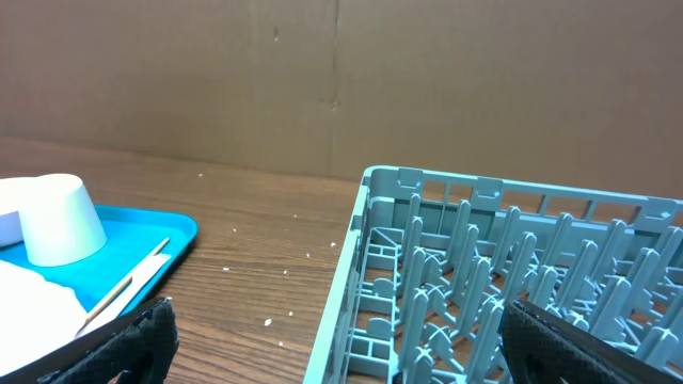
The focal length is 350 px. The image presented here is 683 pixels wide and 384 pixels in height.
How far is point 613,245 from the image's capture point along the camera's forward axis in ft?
1.204

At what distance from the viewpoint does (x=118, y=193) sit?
54.8 centimetres

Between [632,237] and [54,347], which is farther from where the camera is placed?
[632,237]

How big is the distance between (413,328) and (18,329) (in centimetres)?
31.6

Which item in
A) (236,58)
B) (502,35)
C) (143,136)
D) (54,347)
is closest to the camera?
(54,347)

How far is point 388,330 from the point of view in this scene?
0.312 meters

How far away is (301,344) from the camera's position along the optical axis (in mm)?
309

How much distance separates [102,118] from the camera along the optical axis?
27.55 inches

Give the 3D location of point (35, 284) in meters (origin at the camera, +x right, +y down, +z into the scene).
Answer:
(-0.256, 0.079, 0.291)

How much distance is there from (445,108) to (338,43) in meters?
0.201

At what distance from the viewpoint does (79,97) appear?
0.691 m

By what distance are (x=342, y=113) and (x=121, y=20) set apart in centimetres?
42.6

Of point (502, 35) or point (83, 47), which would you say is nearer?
point (502, 35)

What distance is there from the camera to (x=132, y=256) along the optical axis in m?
0.401

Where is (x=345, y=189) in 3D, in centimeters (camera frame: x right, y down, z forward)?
(1.2, -0.2, 61.4)

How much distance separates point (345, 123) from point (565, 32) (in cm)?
34.9

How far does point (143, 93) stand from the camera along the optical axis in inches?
25.85
